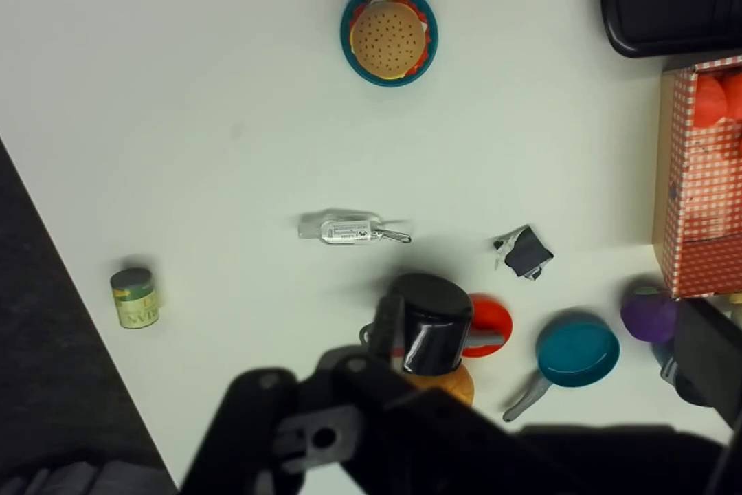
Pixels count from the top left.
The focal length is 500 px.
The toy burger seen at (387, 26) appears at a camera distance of 44.8 cm.
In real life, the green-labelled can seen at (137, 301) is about 7.3 cm long.
